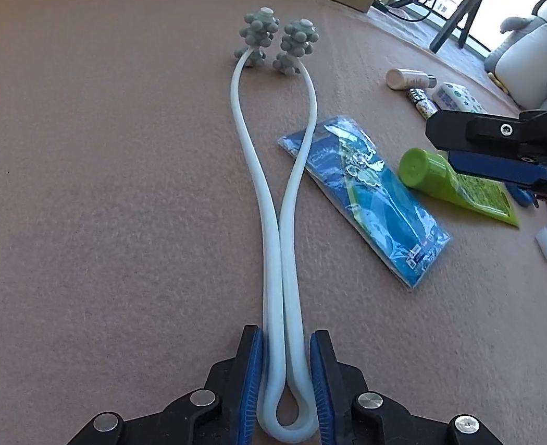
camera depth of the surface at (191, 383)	0.109 m
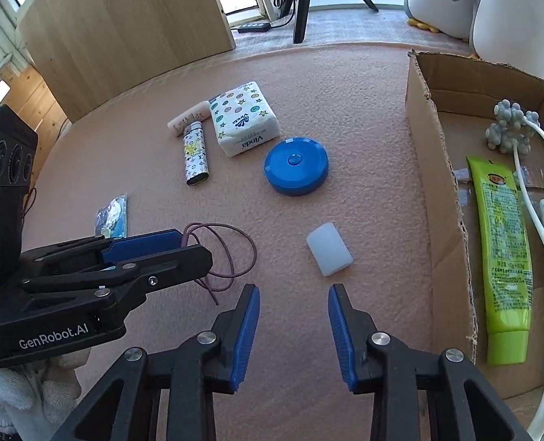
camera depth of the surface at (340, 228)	0.168 m
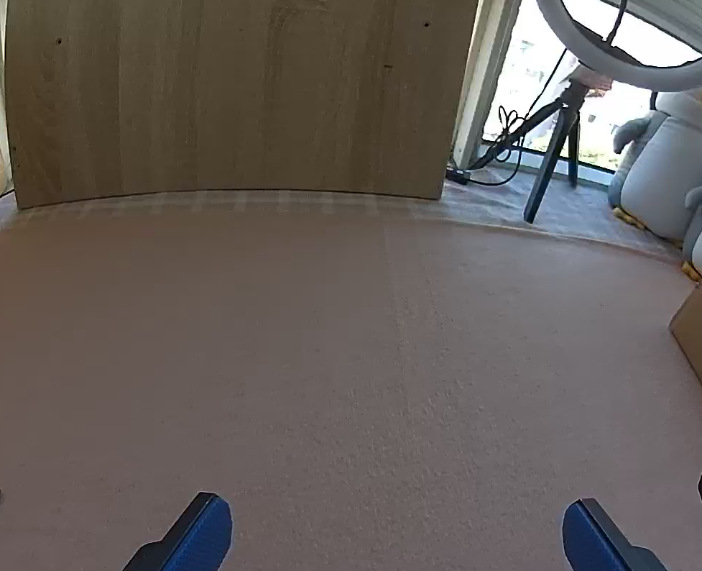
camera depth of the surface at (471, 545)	0.216 m
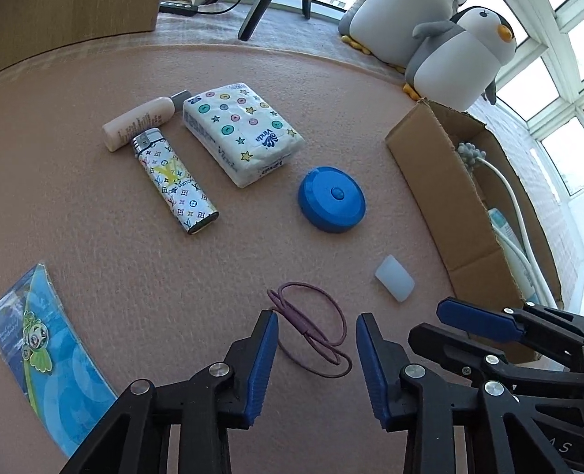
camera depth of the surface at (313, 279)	0.168 m
